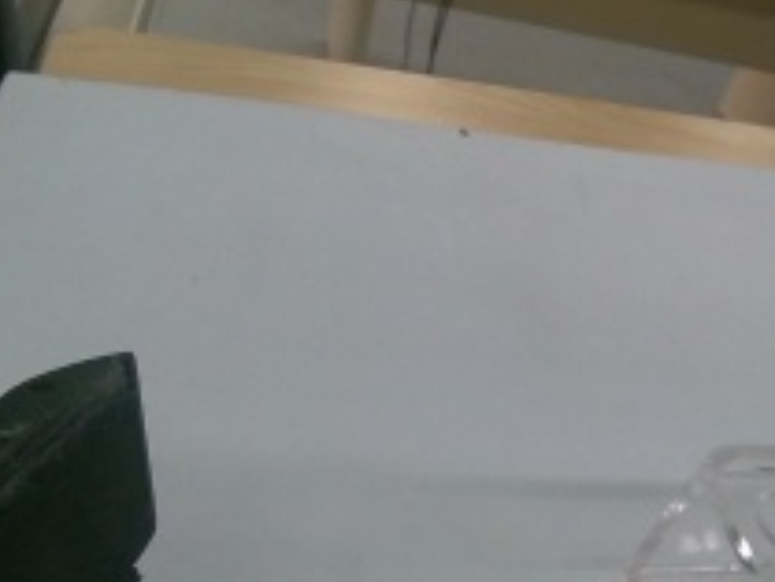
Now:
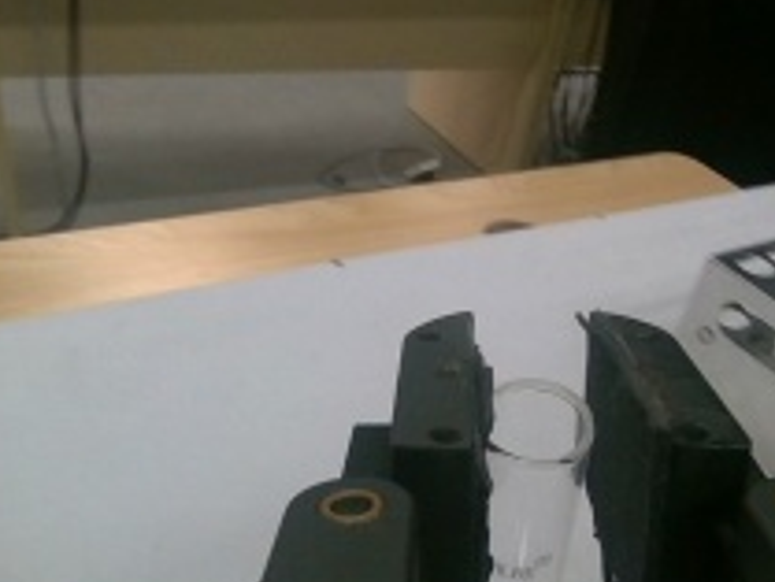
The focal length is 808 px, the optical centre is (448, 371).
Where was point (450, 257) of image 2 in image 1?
out of view
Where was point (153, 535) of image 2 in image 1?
[668, 332]
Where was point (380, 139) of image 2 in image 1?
hidden
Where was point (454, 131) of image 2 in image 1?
hidden
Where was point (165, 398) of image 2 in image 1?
[660, 233]
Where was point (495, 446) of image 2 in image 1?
out of view
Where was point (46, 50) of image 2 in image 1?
out of view
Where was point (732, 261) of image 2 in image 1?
out of view
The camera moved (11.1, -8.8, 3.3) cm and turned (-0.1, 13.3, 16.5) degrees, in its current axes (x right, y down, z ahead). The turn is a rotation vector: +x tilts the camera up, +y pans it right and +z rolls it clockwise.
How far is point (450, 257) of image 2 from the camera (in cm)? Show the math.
Match in image 1: out of view, so can't triangulate
Depth ≈ 47.6 cm
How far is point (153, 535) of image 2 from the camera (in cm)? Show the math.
Match in image 1: (668, 332)
Lens distortion: small
Without the rotation = (668, 332) rotated by (0.1, -13.3, -16.5) degrees = (458, 299)
Disparity in x = 458 - 153 = 305 px
Pixels from centre = 458 - 448 = 10 px
Depth = (focal length × move right - pixels from centre × move ahead) / disparity = (808 × 11.1 - 10 × 3.3) / 305 = (8968.8 - 33) / 305 = 8935.8 / 305 = 29.3 cm
